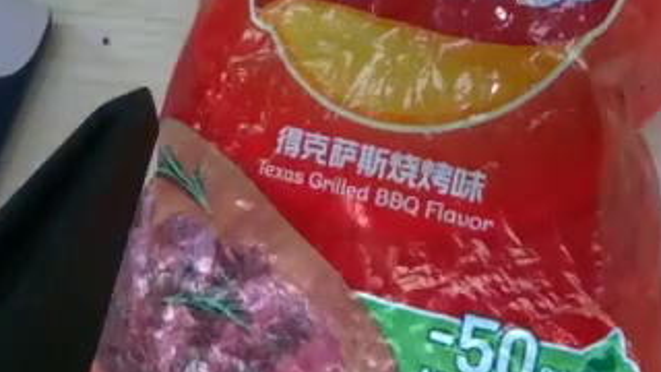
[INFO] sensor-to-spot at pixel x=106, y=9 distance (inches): 9.9
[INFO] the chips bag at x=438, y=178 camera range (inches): 5.5
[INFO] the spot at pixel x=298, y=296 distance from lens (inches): 5.9
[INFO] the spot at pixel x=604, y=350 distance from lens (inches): 5.3
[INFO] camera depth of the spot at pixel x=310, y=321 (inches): 5.9
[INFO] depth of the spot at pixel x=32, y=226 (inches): 3.6
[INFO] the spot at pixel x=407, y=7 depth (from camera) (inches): 5.7
